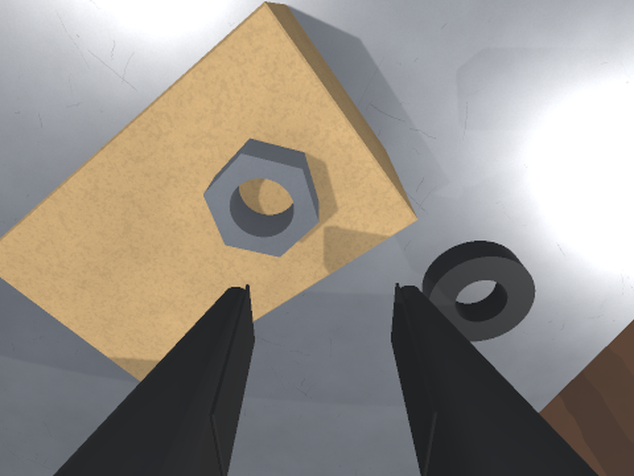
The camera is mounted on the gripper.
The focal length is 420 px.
Question: Please tell me the depth of the spot at (621,128) as seen from the camera. (in centimetres) Number only.
Answer: 22.3

Question: Next, the distance between the nut @ (255,224) and the spot at (87,304). (in centimetres) Number only.
Answer: 8.4

Question: Where along the depth axis is the nut @ (255,224), counting from the camera? (in centimetres) Number only.
Answer: 14.3

Question: distance camera the box @ (155,222)
(in centimetres) Number only.
Answer: 15.3

Question: Does the spot at (620,411) appear deeper in the image than the spot at (17,229)?
Answer: yes

Question: Distance of the spot at (568,349) relative to the box @ (155,222)? (in centimetres) Number only.
Answer: 29.5

Question: What distance is the spot at (87,304) from the camera at? (in centimetres) Number only.
Answer: 17.2

